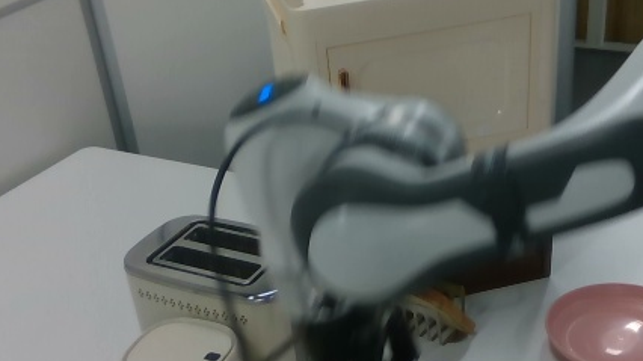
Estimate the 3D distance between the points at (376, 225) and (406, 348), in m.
0.298
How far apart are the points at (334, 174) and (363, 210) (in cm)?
3.8
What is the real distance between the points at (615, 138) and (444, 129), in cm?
16.5
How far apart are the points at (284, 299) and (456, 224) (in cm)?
21.7
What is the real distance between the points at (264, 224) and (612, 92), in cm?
28.1
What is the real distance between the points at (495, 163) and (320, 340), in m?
0.263
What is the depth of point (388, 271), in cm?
59.8
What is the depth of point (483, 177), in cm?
56.4
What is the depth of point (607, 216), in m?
0.568
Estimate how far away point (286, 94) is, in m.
0.672
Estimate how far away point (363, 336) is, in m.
0.768
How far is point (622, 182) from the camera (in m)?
0.552
